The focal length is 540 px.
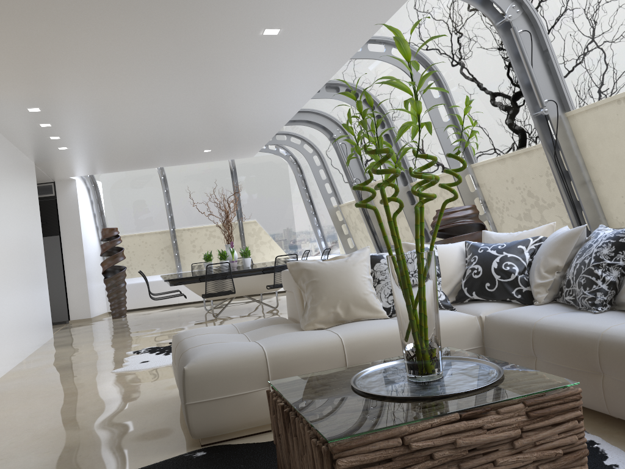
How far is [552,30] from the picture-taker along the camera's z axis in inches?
185

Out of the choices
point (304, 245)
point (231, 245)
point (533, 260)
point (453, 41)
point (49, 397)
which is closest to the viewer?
point (533, 260)

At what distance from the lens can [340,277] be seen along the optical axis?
11.8 feet

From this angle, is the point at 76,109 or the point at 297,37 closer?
the point at 297,37

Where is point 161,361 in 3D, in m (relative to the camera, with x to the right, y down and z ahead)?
(-1.54, 1.30, 5.53)

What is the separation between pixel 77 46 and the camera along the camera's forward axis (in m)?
4.54

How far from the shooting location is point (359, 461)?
1670 millimetres

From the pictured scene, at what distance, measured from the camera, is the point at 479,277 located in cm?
372

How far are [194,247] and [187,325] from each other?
4.35 m

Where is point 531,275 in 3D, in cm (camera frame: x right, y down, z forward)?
(141, 26, 349)

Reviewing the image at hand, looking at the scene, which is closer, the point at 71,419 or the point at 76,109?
the point at 71,419

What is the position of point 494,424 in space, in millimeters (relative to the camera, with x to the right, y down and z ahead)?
(608, 635, 1812)

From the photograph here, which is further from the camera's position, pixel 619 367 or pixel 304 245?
pixel 304 245

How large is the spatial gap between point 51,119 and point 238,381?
511cm

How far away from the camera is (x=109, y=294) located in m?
10.8

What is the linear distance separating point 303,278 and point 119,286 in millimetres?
8045

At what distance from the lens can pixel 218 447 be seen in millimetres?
2880

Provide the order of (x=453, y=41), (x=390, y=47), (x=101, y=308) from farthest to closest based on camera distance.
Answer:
(x=101, y=308)
(x=390, y=47)
(x=453, y=41)

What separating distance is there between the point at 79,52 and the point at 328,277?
301 centimetres

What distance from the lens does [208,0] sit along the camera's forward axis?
4006 millimetres

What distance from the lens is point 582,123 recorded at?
470cm

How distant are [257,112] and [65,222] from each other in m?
5.80

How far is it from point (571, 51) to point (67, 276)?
9943mm
